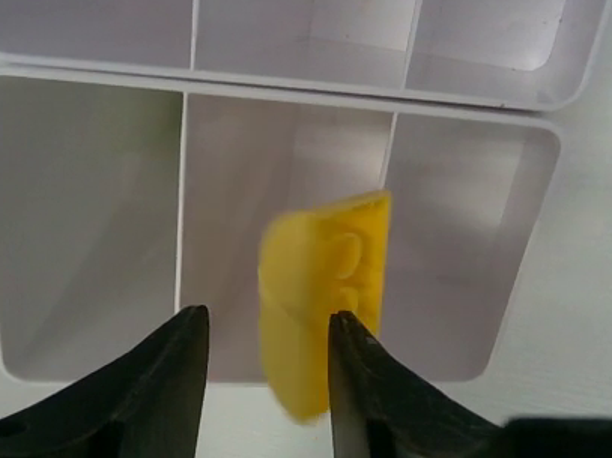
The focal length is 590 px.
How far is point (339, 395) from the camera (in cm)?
11.2
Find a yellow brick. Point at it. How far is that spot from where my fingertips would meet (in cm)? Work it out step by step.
Where the fingertips would meet: pixel (264, 320), depth ≈ 14.9 cm
Yellow brick: pixel (322, 298), depth ≈ 14.8 cm
Forward = object depth − fingertip depth = 14.8 − 14.9 = -0.1 cm
Right of the fingertips ≈ 1.5 cm
Down from the fingertips ≈ -0.6 cm
Total distance = √(forward² + right² + down²) = √((-0.1)² + 1.5² + (-0.6)²) = 1.6 cm
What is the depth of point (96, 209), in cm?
20.3
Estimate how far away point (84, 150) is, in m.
0.187
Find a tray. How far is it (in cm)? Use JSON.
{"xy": [81, 230], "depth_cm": 19.7}
